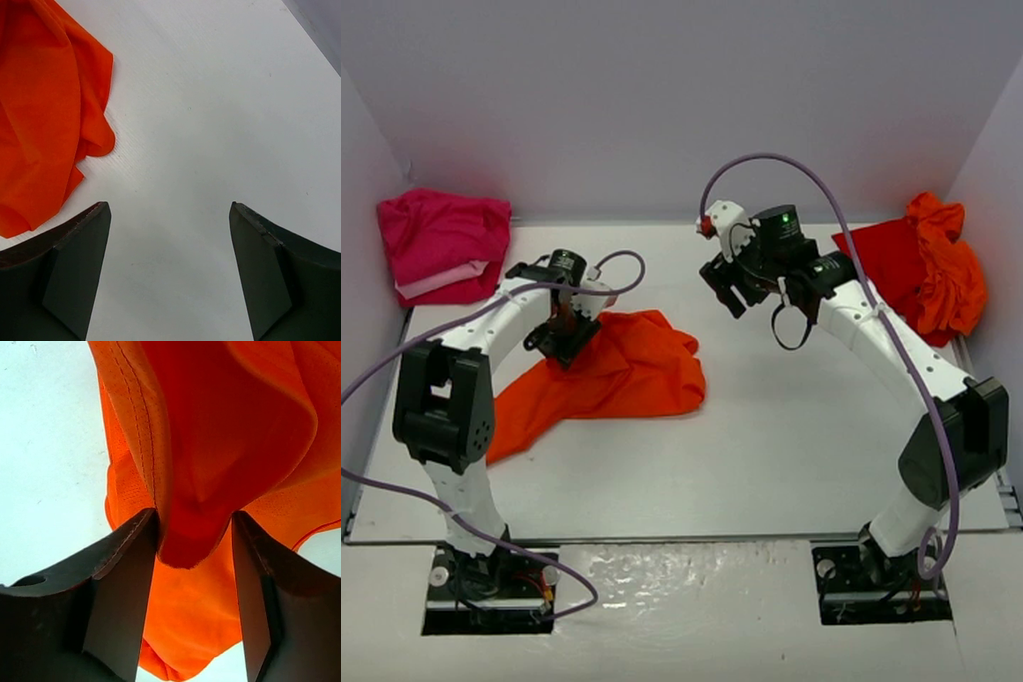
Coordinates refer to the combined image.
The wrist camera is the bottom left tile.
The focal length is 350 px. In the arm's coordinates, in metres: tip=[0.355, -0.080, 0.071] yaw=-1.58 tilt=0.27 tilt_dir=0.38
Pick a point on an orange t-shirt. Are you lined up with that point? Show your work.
Orange t-shirt: pixel (281, 391)
Where the gripper would land: (194, 515)
Error right in the image ≈ 0.030 m
Error up in the image ≈ 0.056 m
Image right, in the arm's axes = (cos(yaw), sin(yaw)) = (cos(-1.58), sin(-1.58)) = (-0.009, -1.000)
Image up, in the arm's axes = (-sin(yaw), cos(yaw)) = (1.000, -0.009)
Move = error right * image right + error up * image up = 0.030 * (-0.009, -1.000) + 0.056 * (1.000, -0.009) = (0.056, -0.031) m
Target = tip + move = (0.355, -0.080) + (0.056, -0.031) = (0.411, -0.111) m
Distance to move = sqrt(0.056^2 + (-0.031)^2) = 0.064 m
Lined up (within 0.02 m)? 0.064 >= 0.02, so no
